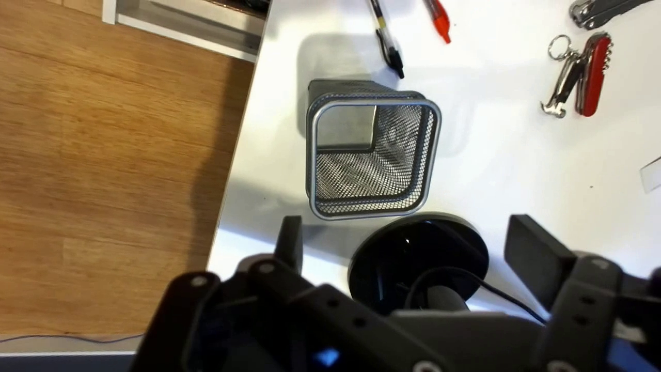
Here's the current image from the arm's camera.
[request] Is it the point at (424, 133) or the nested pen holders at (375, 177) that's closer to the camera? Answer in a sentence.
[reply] Of the point at (424, 133) and the nested pen holders at (375, 177), the lower depth value goes to the point at (424, 133).
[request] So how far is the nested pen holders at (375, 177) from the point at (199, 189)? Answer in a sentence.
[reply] The direct distance between the nested pen holders at (375, 177) and the point at (199, 189) works out to 975 mm.
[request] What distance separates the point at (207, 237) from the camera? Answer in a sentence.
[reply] As far as I can tell, the point at (207, 237) is 1296 mm from the camera.
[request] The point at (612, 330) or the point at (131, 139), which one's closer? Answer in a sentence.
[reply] Between the point at (131, 139) and the point at (612, 330), the one that comes first in depth is the point at (612, 330).
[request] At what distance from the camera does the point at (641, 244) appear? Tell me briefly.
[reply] The point at (641, 244) is at a depth of 604 mm.
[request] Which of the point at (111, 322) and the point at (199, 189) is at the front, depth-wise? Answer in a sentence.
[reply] The nearer to the camera, of the point at (111, 322) and the point at (199, 189), is the point at (199, 189).
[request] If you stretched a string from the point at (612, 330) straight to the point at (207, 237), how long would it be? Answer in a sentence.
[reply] The distance from the point at (612, 330) to the point at (207, 237) is 1315 mm.
